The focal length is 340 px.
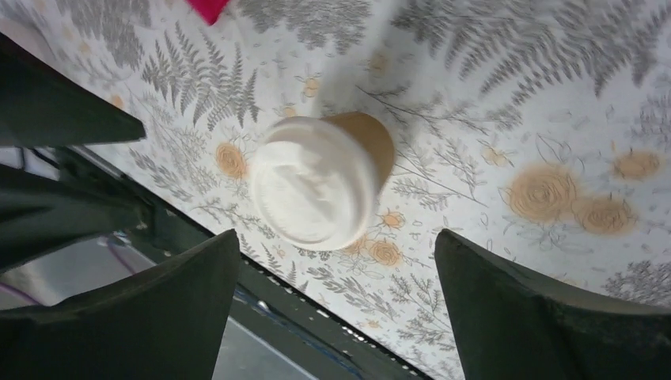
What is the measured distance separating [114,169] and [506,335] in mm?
527

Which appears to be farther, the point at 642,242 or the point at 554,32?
the point at 642,242

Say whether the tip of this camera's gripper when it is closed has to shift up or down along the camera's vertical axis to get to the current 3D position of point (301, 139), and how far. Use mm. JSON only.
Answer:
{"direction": "up", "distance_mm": 49}

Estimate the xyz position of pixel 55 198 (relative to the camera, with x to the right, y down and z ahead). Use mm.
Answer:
(-117, 2, 140)

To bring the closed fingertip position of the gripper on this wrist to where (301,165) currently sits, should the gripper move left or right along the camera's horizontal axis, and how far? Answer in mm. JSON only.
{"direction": "left", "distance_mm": 21}

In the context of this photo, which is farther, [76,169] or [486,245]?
[76,169]

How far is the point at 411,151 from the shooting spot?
0.902ft

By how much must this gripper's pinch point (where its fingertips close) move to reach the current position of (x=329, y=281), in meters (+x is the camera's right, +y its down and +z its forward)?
(-0.009, 0.078, 0.226)

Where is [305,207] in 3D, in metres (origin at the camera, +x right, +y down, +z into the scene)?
(-0.021, 0.008, 0.212)

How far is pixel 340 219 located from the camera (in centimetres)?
20.3

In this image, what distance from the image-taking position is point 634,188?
219mm

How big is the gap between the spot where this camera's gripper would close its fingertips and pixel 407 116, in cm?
14.9

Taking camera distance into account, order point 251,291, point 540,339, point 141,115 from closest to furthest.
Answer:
point 540,339 → point 141,115 → point 251,291

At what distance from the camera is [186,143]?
385 mm

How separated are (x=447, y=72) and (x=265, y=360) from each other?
17.94 inches

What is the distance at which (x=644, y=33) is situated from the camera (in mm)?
188

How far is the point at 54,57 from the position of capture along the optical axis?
42.5cm

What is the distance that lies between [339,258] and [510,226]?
6.54 inches

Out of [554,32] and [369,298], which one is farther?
[369,298]

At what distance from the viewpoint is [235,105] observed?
13.09 inches

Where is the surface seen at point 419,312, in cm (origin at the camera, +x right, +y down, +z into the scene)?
(8.0, 11.7, 33.9)

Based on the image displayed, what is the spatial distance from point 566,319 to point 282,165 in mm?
168

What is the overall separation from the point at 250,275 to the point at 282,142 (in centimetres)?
27.8

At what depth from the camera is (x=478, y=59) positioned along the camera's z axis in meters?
0.23

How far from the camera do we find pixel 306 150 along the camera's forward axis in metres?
0.20

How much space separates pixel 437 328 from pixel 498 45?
25.8 centimetres

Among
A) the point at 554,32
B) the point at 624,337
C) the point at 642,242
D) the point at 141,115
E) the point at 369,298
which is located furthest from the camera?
the point at 141,115
